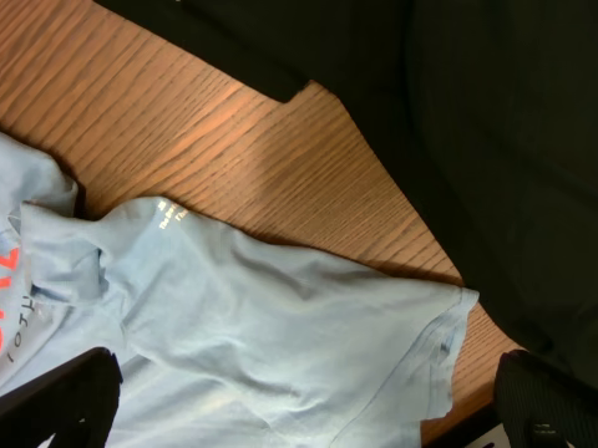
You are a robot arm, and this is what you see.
Query: Going sideways, which direction moves the gripper away from the light blue T-shirt located at (287,349): right or left?
[A] right
[B] left
Result: [A]
Query: On the screen, to get to the light blue T-shirt located at (287,349), which vertical direction does the dark cloth located at (527,101) need to take?
[A] up
[B] down
Result: [B]
Query: State whether the gripper appears to the left or right of the dark cloth located at (527,101) in the photo.
[A] left
[B] right
Result: [A]
